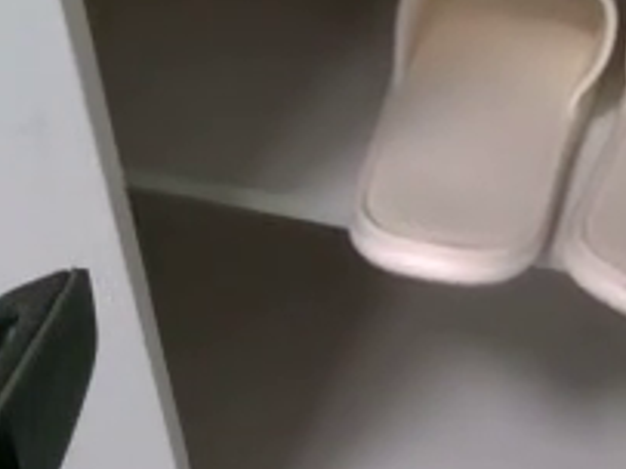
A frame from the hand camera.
When pixel (81,214) and pixel (331,285) are compared by camera distance, the farther is pixel (331,285).
From the camera, pixel (328,245) is more distant than pixel (41,365) by 56 cm.
Seen from the camera, pixel (408,171) lies at a depth of 38 cm.
Pixel (473,220) appears at a camera distance of 36 cm.
The estimated depth of pixel (362,291) from the camera is 64 cm.
